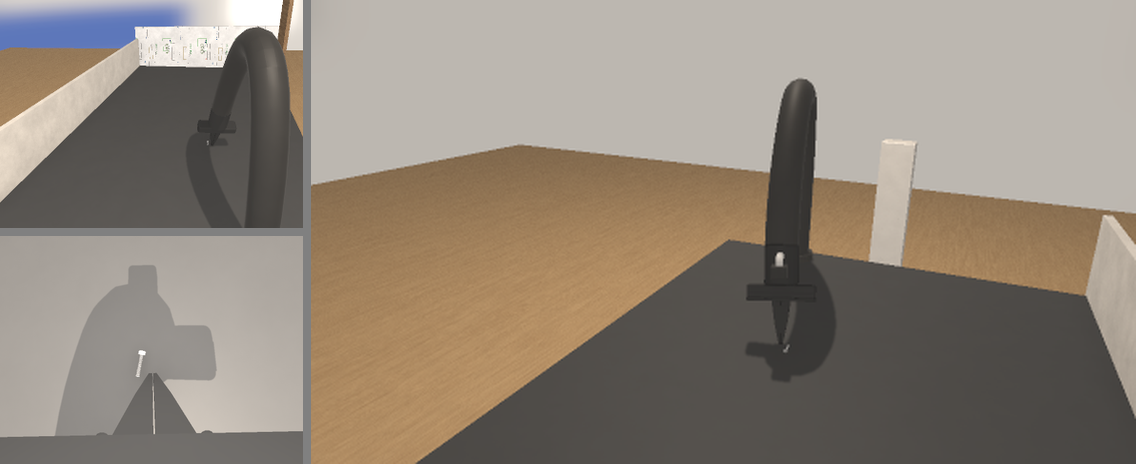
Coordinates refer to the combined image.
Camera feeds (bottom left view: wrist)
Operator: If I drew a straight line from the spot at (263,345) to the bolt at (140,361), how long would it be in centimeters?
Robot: 12.3 centimetres.
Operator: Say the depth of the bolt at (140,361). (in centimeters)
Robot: 13.1 centimetres.
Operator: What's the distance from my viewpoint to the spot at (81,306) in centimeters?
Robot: 15.1 centimetres.
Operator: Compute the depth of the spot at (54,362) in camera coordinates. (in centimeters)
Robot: 14.3 centimetres.
